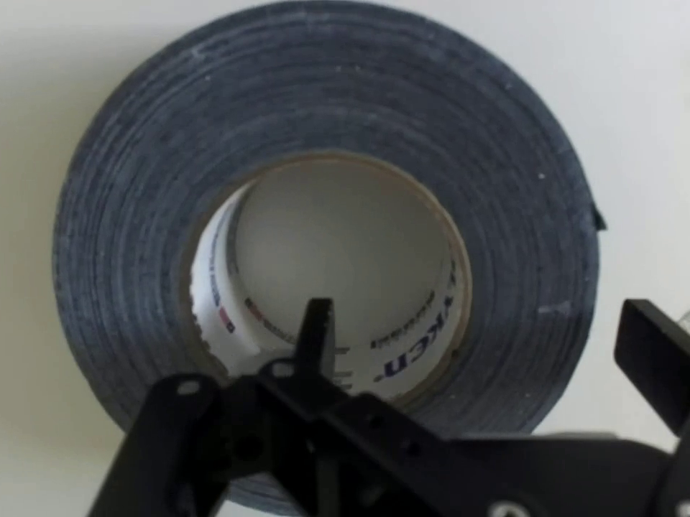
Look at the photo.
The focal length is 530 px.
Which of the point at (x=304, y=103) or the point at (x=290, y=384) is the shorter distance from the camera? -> The point at (x=290, y=384).
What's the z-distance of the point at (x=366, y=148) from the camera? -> 135 mm.
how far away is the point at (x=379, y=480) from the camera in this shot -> 81 mm.
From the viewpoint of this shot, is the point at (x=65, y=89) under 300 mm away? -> Yes.
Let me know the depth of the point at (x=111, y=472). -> 88 mm.
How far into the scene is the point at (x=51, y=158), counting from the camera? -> 191 mm.
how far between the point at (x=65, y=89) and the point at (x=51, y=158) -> 25 mm.
